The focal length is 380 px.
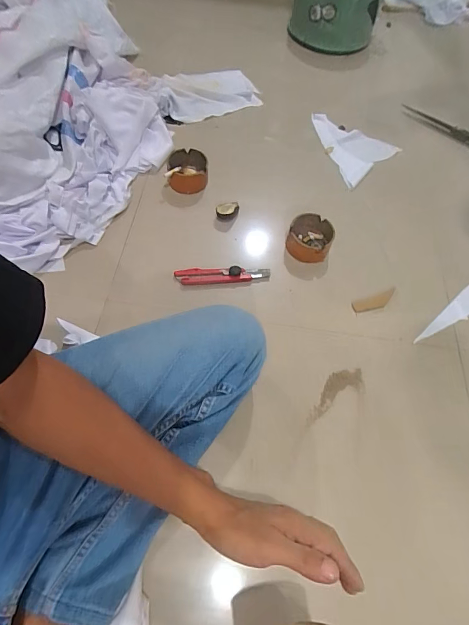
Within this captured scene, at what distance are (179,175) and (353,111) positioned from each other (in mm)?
919

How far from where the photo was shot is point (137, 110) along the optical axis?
0.792 meters

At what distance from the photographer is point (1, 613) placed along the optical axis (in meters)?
0.359

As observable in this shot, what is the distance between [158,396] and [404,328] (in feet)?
1.457

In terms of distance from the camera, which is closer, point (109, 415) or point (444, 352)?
point (109, 415)

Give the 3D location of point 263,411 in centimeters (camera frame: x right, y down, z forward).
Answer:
(4.3, 14.8, 58.8)

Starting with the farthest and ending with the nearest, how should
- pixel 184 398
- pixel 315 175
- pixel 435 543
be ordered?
pixel 315 175
pixel 435 543
pixel 184 398

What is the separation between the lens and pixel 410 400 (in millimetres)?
614

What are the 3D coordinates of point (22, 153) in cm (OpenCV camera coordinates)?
(-38.2, -28.7, 65.7)

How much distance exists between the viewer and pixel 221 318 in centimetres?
50.2

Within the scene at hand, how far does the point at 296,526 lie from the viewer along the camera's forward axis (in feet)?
1.252

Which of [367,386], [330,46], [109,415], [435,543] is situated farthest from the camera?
[330,46]

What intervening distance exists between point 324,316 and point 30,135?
62.3cm

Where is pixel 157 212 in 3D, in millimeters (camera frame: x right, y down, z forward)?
(-156, -203, 750)

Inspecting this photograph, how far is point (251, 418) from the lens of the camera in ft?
1.912

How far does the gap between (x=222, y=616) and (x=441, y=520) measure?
0.309 m

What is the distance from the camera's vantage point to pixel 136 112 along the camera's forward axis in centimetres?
79.2

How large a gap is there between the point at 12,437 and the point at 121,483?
0.123m

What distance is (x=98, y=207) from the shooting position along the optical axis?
72.0 centimetres

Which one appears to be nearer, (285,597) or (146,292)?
(285,597)

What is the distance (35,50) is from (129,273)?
550 millimetres

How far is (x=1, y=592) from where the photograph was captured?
36.3cm

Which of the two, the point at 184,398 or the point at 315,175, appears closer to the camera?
the point at 184,398
